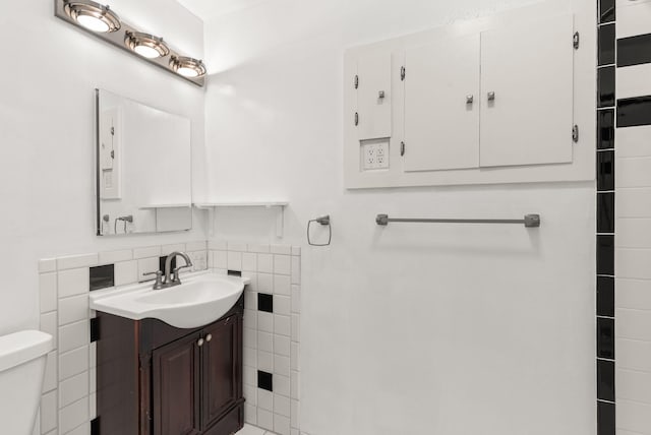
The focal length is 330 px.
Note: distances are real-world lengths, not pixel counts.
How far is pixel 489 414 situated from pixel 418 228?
86 cm

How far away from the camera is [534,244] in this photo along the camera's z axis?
1374 mm

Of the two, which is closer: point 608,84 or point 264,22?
point 608,84

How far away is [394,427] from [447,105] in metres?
1.55

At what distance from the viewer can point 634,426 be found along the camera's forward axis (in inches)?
48.7

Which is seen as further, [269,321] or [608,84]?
[269,321]

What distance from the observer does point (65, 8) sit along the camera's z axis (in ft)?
4.63

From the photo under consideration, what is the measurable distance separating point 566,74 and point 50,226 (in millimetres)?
2173

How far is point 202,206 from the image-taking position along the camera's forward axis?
2.05 m

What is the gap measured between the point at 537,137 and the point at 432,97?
0.46m

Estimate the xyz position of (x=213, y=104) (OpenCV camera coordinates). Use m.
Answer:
(-0.72, -0.73, 2.14)

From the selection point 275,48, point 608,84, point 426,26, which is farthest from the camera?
point 275,48

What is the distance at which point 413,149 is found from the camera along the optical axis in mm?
1558

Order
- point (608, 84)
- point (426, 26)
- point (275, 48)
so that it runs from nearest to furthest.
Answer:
point (608, 84) → point (426, 26) → point (275, 48)

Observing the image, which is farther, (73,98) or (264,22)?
(264,22)

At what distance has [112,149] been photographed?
63.2 inches

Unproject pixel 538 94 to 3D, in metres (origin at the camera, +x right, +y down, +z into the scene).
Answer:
(0.86, -0.50, 1.34)

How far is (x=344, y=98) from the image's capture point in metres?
1.72

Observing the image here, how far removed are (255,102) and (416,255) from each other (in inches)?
50.4

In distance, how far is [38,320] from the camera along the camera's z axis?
1.34 metres

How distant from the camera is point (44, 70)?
137cm

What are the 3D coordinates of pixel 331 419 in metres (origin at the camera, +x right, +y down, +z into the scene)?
(0.03, 1.08, 1.78)

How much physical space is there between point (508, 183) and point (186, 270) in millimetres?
1813
